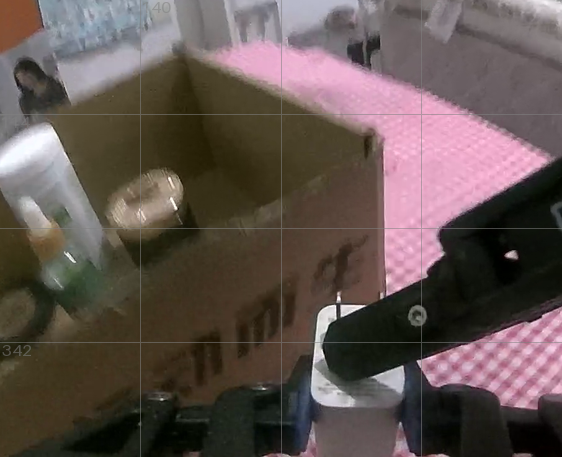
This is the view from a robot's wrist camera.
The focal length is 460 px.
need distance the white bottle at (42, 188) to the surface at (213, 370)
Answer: 0.172 meters.
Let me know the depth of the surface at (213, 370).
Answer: 0.183 meters.
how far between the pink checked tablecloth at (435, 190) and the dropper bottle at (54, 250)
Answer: 0.249 meters.
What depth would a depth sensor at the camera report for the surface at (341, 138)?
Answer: 0.192 meters.
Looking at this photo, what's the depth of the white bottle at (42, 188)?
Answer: 0.268 meters.
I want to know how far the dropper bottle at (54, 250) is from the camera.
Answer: 0.242 meters.
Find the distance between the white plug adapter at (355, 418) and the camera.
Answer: 0.109 meters.
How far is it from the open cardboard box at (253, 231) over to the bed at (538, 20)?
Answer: 0.544 meters.
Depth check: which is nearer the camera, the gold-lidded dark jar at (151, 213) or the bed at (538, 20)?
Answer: The gold-lidded dark jar.
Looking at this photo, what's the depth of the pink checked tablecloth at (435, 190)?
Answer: 0.311 meters.
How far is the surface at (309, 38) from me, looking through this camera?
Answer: 2.036 meters.
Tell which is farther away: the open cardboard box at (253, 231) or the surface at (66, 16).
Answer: The surface at (66, 16).
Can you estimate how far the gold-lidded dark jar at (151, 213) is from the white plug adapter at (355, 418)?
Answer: 0.214 meters.
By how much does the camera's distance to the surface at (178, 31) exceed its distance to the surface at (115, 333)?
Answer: 1.700 meters.
